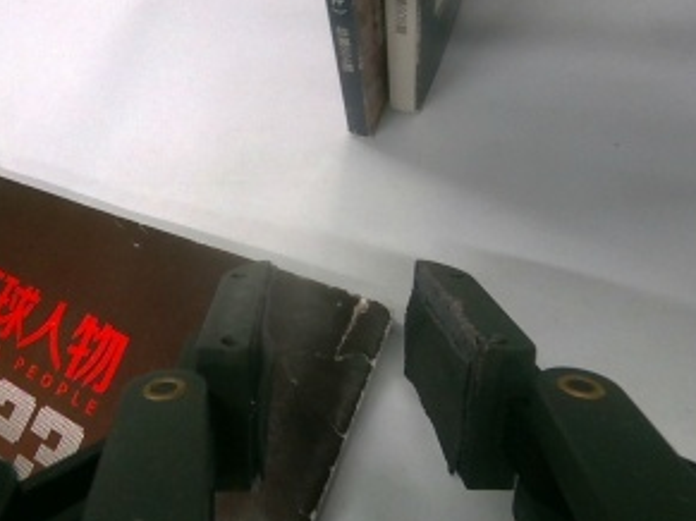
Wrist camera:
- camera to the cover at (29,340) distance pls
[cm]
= 14.6
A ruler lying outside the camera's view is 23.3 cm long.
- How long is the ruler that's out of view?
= 23.3 cm
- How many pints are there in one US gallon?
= There are eight pints in one US gallon.
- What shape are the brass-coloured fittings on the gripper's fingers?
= They are round rings.
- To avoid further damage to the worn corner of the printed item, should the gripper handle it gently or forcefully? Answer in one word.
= Gently
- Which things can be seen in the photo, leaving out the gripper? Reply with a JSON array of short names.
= ["dark brown magazine with red lettering", "two thin upright book-like items", "white surface"]
